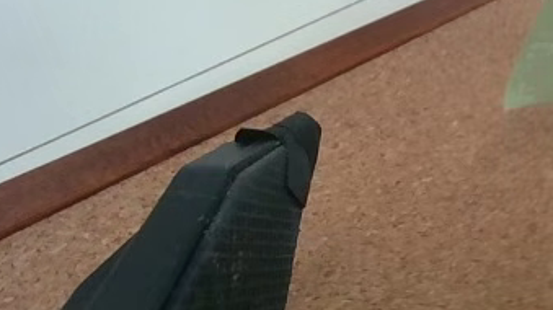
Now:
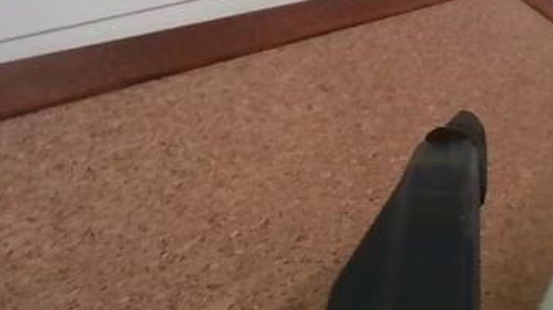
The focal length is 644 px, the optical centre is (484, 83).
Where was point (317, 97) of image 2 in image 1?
[343, 134]
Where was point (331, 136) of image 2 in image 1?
[357, 170]
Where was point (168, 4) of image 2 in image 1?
[209, 67]
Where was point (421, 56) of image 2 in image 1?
[444, 73]
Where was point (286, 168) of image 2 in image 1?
[314, 209]
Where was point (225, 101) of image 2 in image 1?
hidden
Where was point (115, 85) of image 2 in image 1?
[159, 157]
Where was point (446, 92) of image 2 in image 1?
[469, 105]
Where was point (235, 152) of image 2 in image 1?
hidden
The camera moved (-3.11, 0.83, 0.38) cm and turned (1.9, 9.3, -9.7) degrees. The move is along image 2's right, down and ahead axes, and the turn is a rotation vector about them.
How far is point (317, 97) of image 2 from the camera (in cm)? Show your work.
Same point in image 1: (343, 134)
Lens distortion: small
Without the rotation = (343, 134) rotated by (-1.9, -9.3, 9.7) degrees = (219, 124)
Shift in x = 219 - 317 = -98 px
Pixels from centre = 219 - 484 = -265 px
Depth = (focal length · move right - pixels from centre · move ahead) / shift = (644 · (-3.11) - (-265) · 0.38) / (-98) = (-2002.84 - (-100.7)) / (-98) = -1902.14 / (-98) = 19.4 cm
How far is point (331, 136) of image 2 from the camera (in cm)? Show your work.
Same point in image 1: (357, 170)
Lens distortion: small
Without the rotation = (357, 170) rotated by (-1.9, -9.3, 9.7) degrees = (228, 164)
Shift in x = 228 - 331 = -103 px
Pixels from centre = 228 - 484 = -256 px
Depth = (focal length · move right - pixels from centre · move ahead) / shift = (644 · (-3.11) - (-256) · 0.38) / (-103) = (-2002.84 - (-97.28)) / (-103) = -1905.56 / (-103) = 18.5 cm
